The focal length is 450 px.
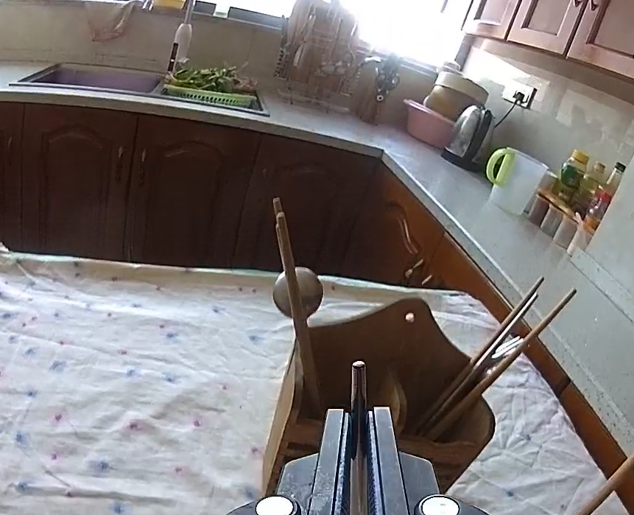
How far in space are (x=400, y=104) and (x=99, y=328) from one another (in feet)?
5.15

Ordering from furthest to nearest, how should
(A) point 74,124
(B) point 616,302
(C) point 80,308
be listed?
1. (A) point 74,124
2. (B) point 616,302
3. (C) point 80,308

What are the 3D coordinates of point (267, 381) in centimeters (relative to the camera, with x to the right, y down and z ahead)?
(-5.2, 12.7, 45.8)

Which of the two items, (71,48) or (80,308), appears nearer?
(80,308)

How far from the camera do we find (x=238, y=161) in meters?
1.27

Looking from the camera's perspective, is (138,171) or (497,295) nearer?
(497,295)

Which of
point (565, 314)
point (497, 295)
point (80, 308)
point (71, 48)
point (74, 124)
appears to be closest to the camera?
point (80, 308)

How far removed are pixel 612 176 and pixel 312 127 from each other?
88.9 centimetres

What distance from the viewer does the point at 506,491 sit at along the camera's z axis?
39.7cm

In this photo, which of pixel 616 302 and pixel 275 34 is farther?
pixel 275 34

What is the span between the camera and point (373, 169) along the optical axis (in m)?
1.36

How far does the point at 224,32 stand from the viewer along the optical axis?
154.2 cm

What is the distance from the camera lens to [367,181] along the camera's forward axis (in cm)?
137.8

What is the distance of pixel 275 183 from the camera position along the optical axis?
4.370ft

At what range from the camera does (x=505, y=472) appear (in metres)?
0.42

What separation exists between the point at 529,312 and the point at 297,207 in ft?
2.78

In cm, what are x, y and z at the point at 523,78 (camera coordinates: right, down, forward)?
(78.8, -72.2, 155.5)

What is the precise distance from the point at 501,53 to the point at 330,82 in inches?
30.14

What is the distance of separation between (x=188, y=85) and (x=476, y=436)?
128.3 centimetres

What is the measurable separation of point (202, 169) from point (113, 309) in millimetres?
851

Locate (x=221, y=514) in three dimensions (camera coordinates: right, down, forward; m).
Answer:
(-0.079, 0.198, 0.309)

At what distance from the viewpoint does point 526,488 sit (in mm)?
403

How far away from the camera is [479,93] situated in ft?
5.12
